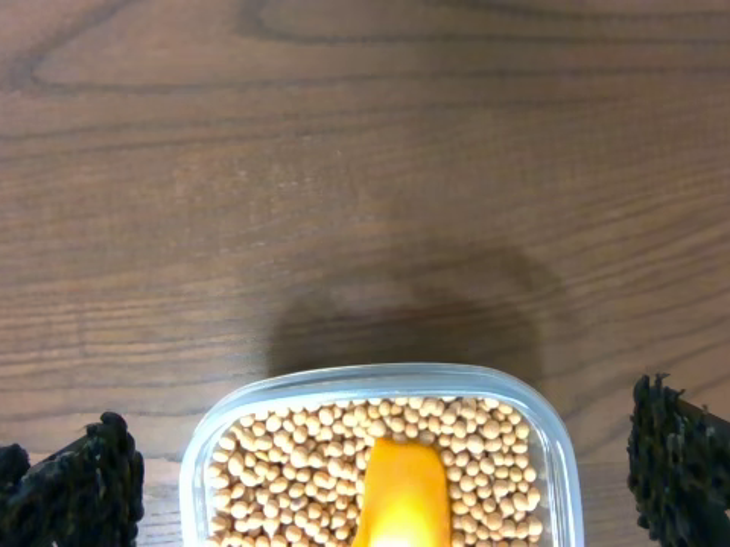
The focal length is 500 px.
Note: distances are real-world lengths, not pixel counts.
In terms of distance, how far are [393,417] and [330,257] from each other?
9.6cm

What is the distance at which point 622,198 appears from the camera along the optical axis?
257 millimetres

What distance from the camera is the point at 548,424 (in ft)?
0.635

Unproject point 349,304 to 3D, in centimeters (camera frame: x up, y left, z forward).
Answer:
(-1.7, 0.9, 26.8)

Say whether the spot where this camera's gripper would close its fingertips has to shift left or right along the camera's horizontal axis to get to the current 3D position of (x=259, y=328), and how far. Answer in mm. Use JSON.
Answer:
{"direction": "left", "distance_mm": 58}

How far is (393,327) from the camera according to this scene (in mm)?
268

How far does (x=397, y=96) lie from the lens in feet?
0.860

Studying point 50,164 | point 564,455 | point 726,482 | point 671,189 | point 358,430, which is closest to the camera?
point 726,482

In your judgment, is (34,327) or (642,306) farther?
(34,327)

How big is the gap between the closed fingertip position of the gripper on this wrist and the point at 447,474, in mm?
131

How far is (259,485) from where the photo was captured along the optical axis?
0.212 meters

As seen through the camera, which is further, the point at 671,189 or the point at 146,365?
the point at 146,365

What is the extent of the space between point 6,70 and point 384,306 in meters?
0.250

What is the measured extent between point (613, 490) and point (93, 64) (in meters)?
0.368

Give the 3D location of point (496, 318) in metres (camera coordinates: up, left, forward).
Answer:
(-0.024, -0.070, 0.264)

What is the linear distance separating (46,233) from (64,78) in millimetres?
87

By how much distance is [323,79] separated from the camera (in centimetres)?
26.4

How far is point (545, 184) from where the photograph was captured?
259 mm

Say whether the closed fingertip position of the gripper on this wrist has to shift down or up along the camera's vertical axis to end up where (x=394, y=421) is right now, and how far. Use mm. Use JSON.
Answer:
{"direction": "down", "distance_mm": 29}

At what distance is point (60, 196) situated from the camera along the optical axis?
0.906 feet

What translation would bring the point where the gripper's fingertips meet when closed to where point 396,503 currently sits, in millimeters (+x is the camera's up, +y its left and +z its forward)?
(-54, -12, 94)

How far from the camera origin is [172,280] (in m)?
0.274

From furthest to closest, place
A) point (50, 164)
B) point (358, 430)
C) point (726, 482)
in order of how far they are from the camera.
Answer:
point (50, 164) > point (358, 430) > point (726, 482)

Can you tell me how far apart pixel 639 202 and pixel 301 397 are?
199 millimetres

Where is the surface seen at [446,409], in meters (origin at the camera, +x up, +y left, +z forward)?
(-0.057, -0.034, 0.208)

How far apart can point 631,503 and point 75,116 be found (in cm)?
30.9
